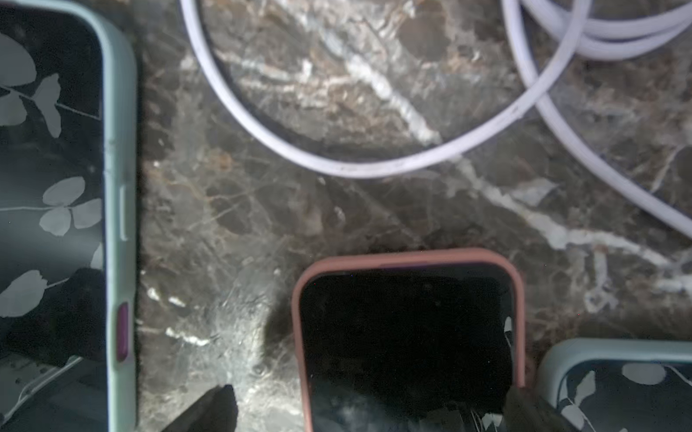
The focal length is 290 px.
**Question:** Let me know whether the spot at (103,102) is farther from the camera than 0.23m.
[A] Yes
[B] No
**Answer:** [B]

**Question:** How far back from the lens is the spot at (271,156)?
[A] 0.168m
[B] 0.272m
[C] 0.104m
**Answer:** [C]

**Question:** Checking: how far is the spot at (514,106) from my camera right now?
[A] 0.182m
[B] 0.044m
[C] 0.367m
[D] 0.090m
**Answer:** [D]

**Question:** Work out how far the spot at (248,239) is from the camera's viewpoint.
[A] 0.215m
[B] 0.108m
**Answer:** [B]

